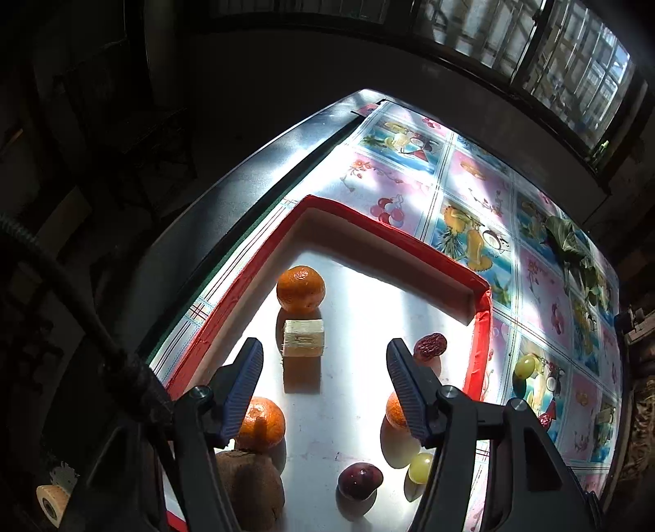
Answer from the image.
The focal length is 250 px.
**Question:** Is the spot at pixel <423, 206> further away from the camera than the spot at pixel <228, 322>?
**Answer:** yes

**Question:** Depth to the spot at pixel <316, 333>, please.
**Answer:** 0.166 meters

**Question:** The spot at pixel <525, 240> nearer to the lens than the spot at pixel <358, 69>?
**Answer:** yes

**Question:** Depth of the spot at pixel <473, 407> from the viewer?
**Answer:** 0.063 meters

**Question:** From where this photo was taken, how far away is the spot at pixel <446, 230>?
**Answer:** 0.275 meters

